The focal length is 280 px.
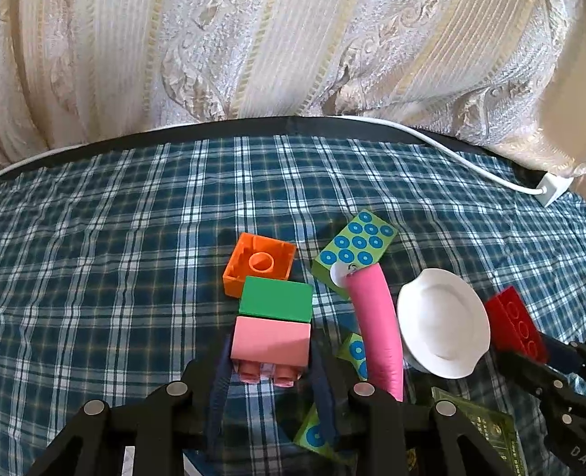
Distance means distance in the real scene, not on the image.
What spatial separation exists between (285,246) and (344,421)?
0.329 ft

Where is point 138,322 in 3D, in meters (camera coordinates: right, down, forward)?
(-0.085, 0.046, 0.133)

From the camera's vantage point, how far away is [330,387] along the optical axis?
76 mm

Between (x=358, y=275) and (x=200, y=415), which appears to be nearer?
(x=200, y=415)

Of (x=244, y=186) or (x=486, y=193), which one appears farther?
(x=486, y=193)

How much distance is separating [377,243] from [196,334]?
120 mm

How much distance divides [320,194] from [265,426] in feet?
0.538

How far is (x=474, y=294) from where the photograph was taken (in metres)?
0.144

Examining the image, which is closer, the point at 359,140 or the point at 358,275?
the point at 358,275

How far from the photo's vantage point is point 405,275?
17.4 centimetres

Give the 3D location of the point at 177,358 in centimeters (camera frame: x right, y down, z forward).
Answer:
(-5.8, 6.1, 12.4)

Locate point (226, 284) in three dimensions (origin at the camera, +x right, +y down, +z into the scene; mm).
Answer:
(-34, 24, 140)

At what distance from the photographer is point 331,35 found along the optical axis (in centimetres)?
21.2

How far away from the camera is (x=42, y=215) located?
6.84 inches

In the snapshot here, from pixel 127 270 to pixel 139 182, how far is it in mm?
90

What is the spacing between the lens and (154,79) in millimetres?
217

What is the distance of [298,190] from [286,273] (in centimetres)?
9.0

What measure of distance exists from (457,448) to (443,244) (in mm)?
176

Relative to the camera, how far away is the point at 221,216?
19.0cm

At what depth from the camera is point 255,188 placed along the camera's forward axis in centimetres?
21.1

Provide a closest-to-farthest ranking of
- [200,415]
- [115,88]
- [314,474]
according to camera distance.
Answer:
[200,415] < [314,474] < [115,88]

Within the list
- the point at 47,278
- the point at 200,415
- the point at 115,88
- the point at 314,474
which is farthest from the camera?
the point at 115,88

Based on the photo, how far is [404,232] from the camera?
198mm
